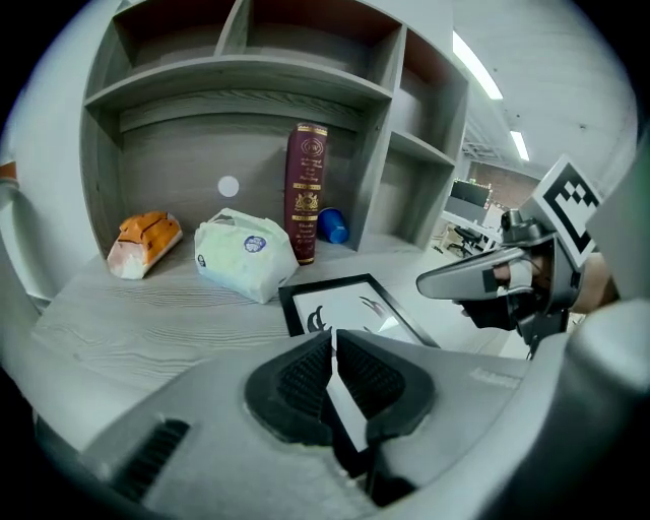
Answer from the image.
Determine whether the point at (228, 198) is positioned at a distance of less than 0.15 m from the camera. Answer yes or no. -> no
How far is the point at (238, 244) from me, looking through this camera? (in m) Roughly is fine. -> ~0.17 m
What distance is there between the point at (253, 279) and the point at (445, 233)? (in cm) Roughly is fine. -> ~342 cm
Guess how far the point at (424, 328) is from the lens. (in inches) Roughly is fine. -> ~7 in
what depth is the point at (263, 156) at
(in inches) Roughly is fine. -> ~12 in
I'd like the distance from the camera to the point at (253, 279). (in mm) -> ~162 mm
